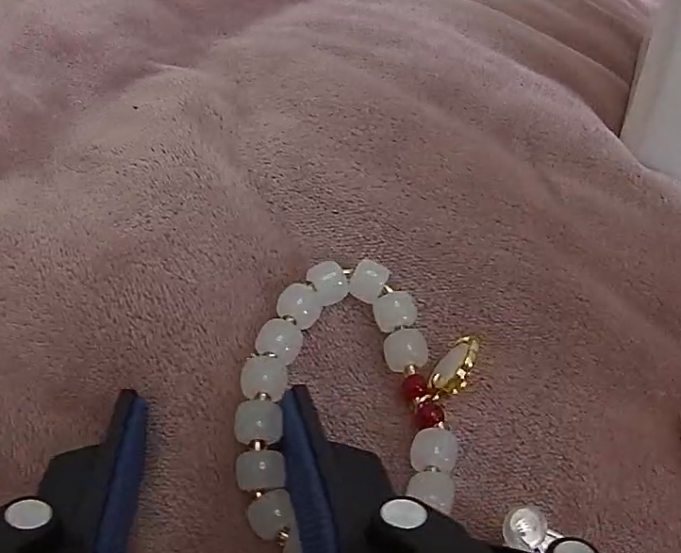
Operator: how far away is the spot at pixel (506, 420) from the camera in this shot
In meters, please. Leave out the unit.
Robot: 0.128
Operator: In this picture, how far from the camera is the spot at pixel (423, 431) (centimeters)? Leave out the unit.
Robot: 12.3
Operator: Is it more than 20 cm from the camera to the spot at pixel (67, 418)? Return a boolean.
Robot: false
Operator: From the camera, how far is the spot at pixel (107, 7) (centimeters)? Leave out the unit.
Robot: 19.6
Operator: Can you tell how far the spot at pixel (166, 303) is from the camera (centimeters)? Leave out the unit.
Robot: 12.7
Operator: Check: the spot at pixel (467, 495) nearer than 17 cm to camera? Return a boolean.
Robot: true
